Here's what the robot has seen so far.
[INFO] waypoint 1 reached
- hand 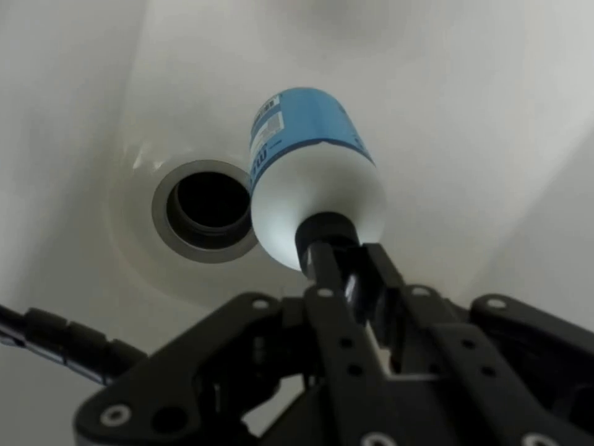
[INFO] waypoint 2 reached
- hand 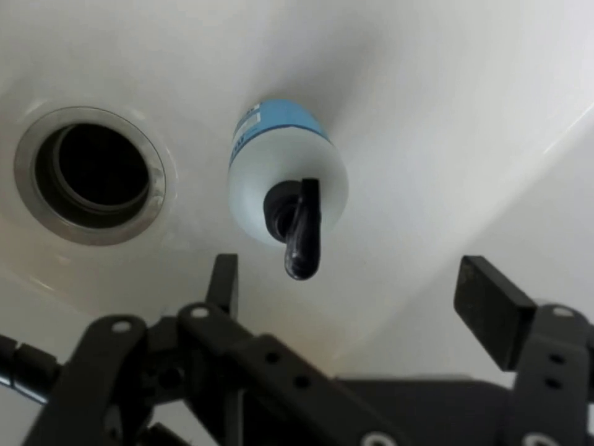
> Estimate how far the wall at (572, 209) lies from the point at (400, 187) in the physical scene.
About 13.9 centimetres
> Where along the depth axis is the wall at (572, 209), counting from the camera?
About 38.3 centimetres
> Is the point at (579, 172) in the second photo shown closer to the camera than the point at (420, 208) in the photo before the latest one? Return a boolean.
True
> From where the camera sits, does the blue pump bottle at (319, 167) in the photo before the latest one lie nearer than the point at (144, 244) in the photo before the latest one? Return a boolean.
True
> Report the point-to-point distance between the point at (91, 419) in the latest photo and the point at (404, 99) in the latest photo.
About 31.4 centimetres
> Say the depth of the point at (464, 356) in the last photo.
About 34.8 centimetres
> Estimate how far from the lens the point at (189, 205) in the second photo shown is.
About 36.0 centimetres
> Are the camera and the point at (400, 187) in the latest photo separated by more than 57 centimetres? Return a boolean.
False
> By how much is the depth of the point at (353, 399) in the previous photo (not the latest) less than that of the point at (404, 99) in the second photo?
26.3 centimetres
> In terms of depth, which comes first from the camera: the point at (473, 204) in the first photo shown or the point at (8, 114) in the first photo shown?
The point at (8, 114) in the first photo shown
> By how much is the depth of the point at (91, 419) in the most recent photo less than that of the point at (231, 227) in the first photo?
39.0 centimetres
